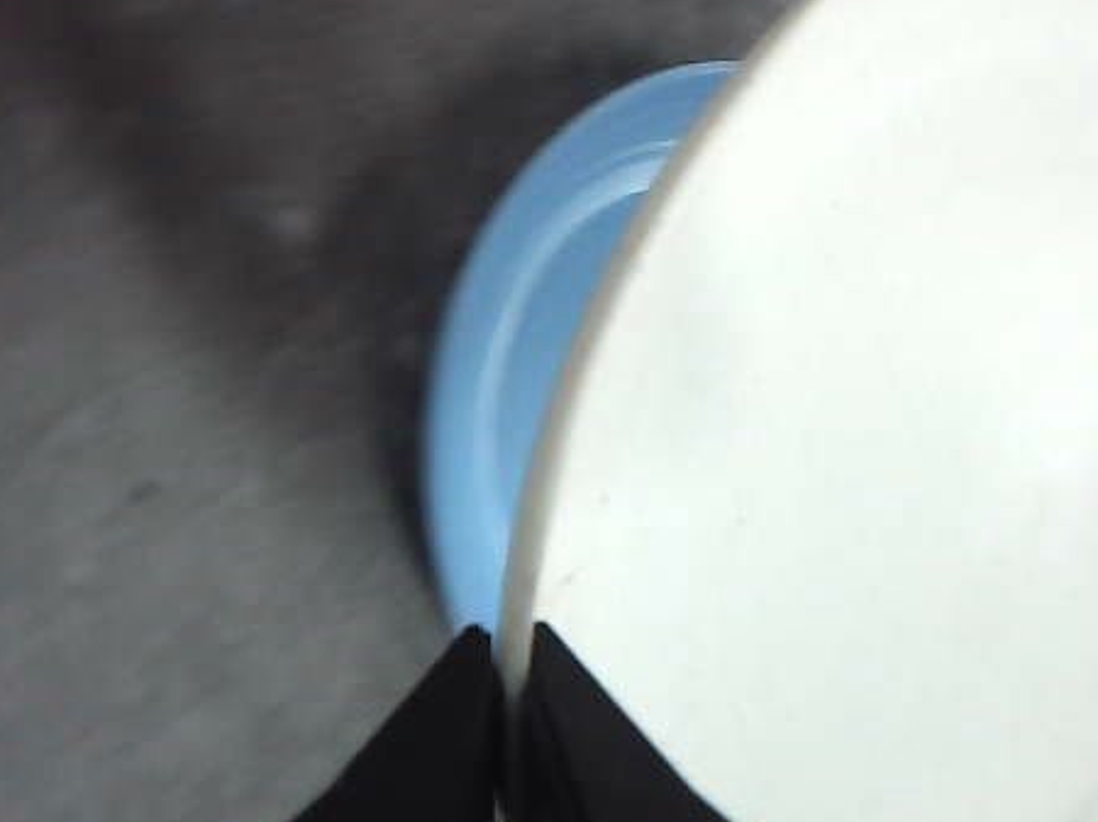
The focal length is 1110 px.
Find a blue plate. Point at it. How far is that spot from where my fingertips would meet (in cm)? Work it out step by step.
Where the fingertips would meet: pixel (520, 657), depth ~ 12.3 cm
Blue plate: pixel (530, 328), depth ~ 29.0 cm
Ahead = object depth - fingertip depth = 29.0 - 12.3 = 16.7 cm
Right of the fingertips ~ 0.4 cm
Down from the fingertips ~ -4.6 cm
Total distance = sqrt(ahead**2 + right**2 + down**2) = sqrt(16.7**2 + 0.4**2 + (-4.6)**2) = 17.3 cm
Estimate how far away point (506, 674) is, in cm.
11.0
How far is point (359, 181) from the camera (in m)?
0.269
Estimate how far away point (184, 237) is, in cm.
24.7
